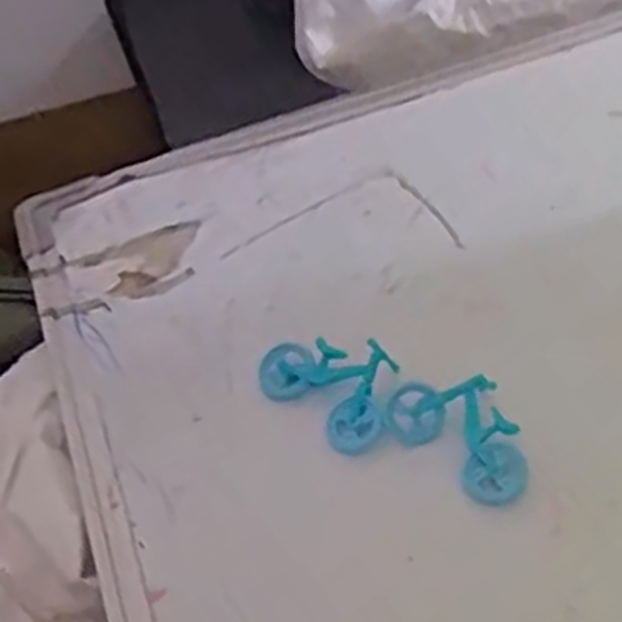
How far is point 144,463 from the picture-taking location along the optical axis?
45.9cm

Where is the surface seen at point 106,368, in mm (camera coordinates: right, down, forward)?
(-107, 34, 511)

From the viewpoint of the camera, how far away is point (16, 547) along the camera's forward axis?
456 millimetres

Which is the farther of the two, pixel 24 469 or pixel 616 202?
pixel 616 202

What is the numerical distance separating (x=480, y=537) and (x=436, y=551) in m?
0.021

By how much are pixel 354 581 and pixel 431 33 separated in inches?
18.31

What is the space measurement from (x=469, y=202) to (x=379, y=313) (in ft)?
0.333

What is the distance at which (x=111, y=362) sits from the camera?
513 millimetres

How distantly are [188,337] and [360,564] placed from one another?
0.173 m

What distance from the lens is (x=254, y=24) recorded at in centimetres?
110.0

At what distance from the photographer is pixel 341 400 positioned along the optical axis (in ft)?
1.474

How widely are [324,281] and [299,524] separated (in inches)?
6.15

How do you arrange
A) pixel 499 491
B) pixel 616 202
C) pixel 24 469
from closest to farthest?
pixel 499 491 < pixel 24 469 < pixel 616 202

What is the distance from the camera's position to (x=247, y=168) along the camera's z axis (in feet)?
1.968

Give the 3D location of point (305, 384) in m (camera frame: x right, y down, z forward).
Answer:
(-0.001, 0.039, 0.463)

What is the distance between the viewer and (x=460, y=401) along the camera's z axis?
0.428 m

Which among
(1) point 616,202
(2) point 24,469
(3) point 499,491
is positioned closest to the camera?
(3) point 499,491

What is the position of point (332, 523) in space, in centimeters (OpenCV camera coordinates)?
(1.0, 9.9, 41.0)

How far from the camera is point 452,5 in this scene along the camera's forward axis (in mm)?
687

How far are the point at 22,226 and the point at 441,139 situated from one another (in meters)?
0.264

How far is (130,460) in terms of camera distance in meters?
0.462

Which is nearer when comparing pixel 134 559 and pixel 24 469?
pixel 134 559
